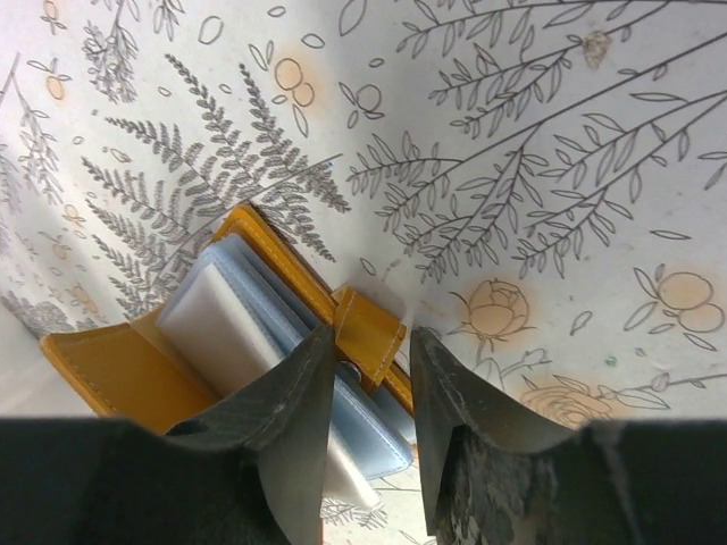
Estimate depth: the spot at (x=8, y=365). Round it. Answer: 29 centimeters.
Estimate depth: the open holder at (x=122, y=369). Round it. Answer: 16 centimeters.
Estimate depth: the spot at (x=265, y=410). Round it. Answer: 8 centimeters.
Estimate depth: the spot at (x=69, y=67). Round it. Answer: 17 centimeters.
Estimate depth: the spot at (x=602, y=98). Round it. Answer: 10 centimeters.
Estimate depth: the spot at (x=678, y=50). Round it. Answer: 9 centimeters.
